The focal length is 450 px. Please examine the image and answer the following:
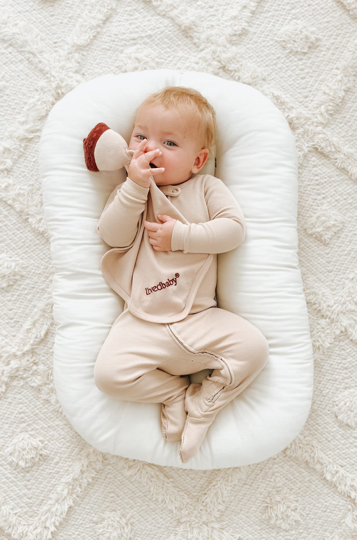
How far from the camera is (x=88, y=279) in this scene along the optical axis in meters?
1.17

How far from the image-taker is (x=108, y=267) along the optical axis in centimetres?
117

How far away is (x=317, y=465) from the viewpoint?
1.24 meters

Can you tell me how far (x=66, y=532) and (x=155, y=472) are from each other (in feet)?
0.92

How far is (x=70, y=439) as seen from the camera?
1246mm

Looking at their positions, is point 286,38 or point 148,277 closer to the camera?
point 148,277

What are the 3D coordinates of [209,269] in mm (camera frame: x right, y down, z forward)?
(80, -1, 1167)

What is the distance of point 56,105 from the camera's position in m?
1.20

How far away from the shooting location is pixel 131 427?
1.13 meters

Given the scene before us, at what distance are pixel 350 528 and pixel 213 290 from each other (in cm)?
74

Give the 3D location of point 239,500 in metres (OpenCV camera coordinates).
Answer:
(0.16, 0.62, 1.23)

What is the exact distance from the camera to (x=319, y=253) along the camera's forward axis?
1.30 meters

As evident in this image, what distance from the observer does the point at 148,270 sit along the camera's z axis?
3.67 feet

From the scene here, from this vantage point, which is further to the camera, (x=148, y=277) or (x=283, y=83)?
(x=283, y=83)

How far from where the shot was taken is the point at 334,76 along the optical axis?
4.32ft

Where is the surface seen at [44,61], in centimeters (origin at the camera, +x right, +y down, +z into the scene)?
(-38, -60, 131)

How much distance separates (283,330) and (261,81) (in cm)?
73

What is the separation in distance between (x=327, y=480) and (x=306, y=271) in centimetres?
57

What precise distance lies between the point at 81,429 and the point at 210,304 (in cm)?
45

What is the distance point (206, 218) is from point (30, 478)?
84cm
